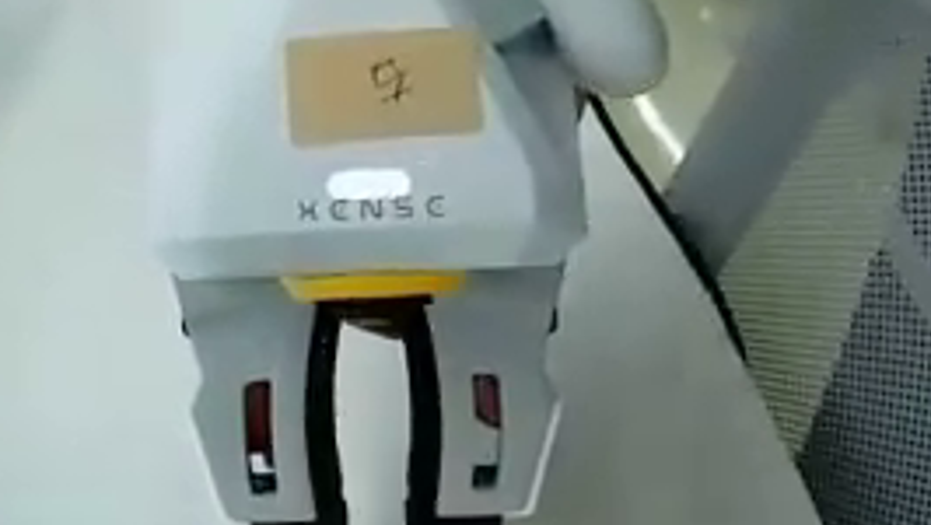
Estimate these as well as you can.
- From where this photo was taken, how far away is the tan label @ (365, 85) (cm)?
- Approximately 9.3 cm
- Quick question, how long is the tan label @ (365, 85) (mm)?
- Approximately 25 mm
